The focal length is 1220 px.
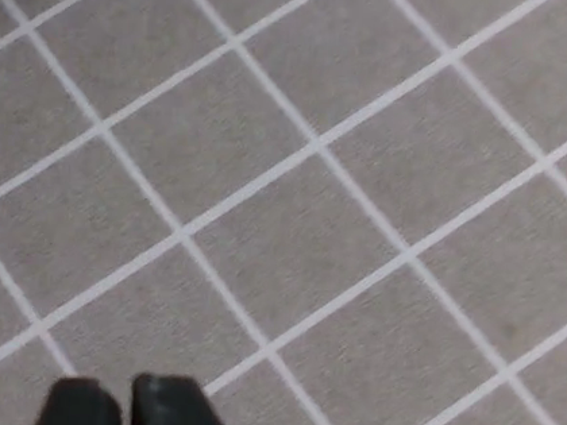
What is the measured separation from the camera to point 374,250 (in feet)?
1.119

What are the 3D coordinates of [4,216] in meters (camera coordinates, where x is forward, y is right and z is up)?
(0.334, -0.077, -0.001)

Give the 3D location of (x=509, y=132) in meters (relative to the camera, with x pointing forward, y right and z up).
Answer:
(0.355, 0.062, 0.023)

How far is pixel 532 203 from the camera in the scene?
1.146ft

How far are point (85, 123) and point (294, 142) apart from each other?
6.0cm

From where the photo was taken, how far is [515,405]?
331 millimetres

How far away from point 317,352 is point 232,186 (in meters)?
0.051

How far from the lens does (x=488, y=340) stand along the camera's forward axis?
0.336 meters

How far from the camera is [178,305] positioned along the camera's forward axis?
0.331m

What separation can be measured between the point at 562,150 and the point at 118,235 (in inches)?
4.95

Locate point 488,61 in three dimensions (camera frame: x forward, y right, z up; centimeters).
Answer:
(36.2, 5.8, 4.4)

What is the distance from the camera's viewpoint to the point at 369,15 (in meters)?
0.363

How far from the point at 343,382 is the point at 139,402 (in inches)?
8.80

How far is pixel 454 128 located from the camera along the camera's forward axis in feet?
1.162

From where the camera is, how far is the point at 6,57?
0.348 metres

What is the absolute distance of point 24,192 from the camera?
33.7 cm

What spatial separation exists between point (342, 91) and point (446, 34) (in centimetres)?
3.5
